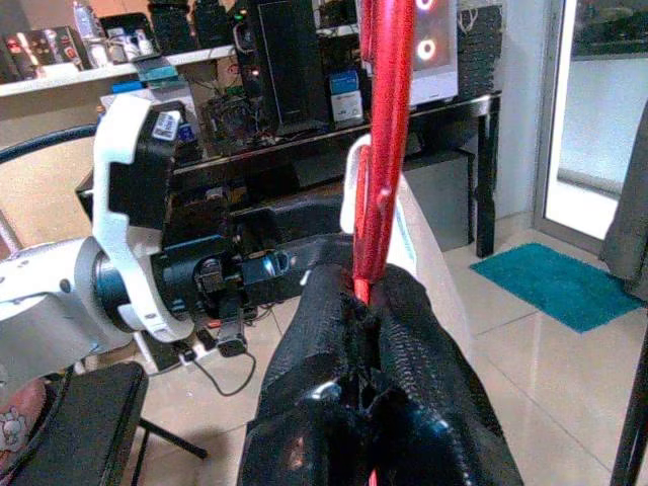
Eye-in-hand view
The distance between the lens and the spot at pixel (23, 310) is 176 mm.
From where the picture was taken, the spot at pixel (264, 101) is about 1188 mm away.
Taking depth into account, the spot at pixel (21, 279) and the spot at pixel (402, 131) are 198 mm apart.
